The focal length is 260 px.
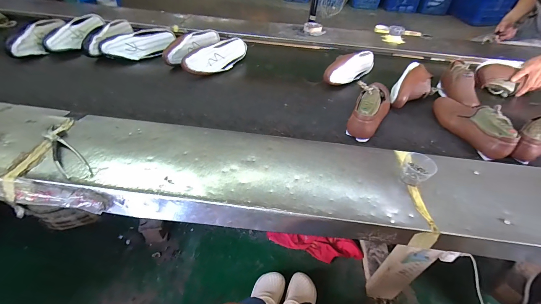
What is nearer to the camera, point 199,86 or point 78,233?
point 199,86

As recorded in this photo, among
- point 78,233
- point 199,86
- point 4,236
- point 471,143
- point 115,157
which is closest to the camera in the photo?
point 115,157

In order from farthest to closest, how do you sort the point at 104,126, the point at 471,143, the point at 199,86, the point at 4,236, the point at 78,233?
1. the point at 78,233
2. the point at 4,236
3. the point at 199,86
4. the point at 471,143
5. the point at 104,126

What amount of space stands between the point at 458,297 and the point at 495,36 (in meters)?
1.365

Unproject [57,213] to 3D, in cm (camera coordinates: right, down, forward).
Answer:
(-85.2, 24.7, 104.2)

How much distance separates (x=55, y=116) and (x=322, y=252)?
3.457 feet

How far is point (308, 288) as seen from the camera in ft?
3.252

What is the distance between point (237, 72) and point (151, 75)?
307 mm

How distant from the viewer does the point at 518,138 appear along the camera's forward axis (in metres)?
0.656

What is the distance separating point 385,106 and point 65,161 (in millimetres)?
836

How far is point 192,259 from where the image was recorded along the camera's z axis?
111.7 cm

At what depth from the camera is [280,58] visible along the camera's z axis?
106.6 centimetres

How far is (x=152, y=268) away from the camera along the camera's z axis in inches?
42.33

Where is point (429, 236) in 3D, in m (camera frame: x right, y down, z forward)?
(0.299, 0.160, 0.491)

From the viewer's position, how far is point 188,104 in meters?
0.787

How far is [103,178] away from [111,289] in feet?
2.319

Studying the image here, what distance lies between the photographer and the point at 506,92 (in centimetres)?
95.0

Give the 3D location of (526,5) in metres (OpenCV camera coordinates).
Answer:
(1.378, -0.790, 1.401)

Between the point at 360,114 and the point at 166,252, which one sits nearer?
the point at 360,114

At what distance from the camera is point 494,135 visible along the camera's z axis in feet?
2.229

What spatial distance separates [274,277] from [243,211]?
0.652 metres

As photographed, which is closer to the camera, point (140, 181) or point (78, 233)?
point (140, 181)

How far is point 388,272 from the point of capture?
0.877 metres
